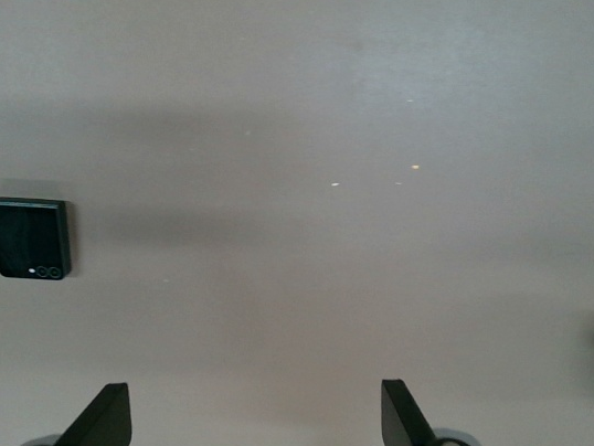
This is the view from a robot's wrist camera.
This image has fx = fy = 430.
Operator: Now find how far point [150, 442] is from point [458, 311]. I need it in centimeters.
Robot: 40.3 cm
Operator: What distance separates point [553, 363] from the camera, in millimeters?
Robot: 491 mm
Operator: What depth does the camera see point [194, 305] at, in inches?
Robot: 18.2 in
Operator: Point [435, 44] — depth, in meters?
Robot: 0.392 m
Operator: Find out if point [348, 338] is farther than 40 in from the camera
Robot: no
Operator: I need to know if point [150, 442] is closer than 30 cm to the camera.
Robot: no
